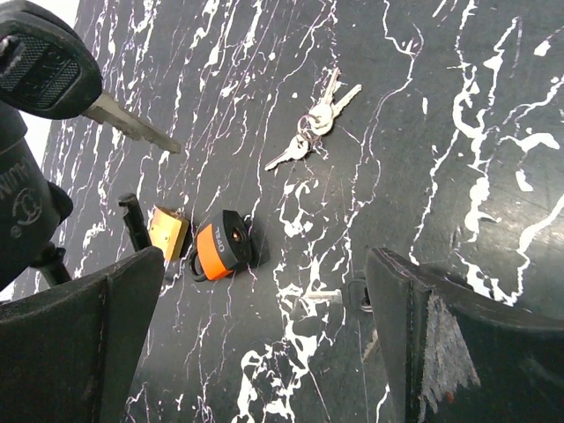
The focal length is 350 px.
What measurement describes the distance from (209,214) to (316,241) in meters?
0.117

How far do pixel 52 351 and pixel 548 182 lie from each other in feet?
0.672

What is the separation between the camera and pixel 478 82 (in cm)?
19.0

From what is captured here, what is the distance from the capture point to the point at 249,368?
0.264 m

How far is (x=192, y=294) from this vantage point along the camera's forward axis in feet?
1.035

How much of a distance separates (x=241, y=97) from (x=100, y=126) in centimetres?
28.0

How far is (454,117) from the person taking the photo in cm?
19.5

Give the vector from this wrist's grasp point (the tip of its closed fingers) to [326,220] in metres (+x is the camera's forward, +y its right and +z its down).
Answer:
(0.089, 0.038, -0.013)

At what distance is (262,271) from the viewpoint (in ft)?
0.881

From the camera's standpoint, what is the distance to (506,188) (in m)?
0.175

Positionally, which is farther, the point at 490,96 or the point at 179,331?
the point at 179,331

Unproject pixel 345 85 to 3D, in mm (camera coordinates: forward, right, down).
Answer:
(243, 44, -91)

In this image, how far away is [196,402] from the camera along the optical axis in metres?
0.296

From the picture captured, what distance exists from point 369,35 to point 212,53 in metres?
0.171

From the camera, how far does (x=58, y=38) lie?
0.092m

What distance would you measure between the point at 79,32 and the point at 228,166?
47.9cm

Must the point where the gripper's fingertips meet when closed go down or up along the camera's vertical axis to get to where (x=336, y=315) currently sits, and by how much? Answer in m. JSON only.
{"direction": "down", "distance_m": 0.048}

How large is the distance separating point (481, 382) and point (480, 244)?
13.0 centimetres

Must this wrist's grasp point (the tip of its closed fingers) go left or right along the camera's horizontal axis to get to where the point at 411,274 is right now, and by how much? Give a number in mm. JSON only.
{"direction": "right", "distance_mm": 48}

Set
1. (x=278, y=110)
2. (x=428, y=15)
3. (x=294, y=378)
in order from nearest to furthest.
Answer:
(x=428, y=15) → (x=294, y=378) → (x=278, y=110)

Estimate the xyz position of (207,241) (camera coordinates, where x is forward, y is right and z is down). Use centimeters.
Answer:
(27.8, -6.0, 2.1)

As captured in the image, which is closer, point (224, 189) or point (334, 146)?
point (334, 146)

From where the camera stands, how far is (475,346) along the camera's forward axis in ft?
0.226

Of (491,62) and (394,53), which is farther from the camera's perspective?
(394,53)

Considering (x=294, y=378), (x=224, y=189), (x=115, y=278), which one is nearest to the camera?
(x=115, y=278)

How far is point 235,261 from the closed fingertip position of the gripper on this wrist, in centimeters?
11.3

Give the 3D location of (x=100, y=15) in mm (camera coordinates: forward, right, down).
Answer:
(529, -281, -308)
